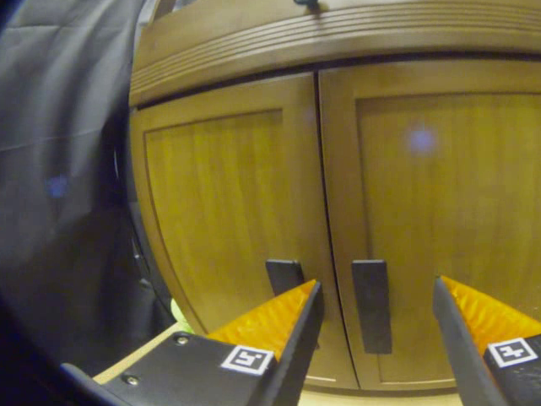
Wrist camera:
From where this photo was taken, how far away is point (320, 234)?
24.4 cm.
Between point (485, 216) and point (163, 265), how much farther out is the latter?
19.1 cm.
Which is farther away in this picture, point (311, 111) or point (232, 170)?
Point (232, 170).
